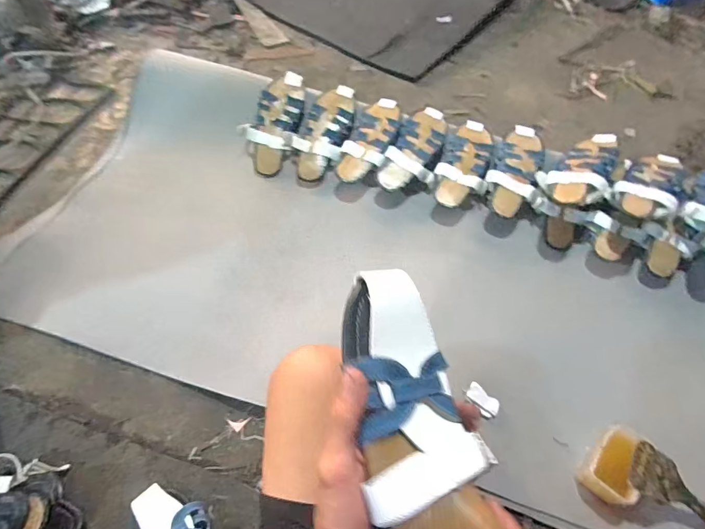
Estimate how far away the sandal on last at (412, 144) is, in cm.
87.8
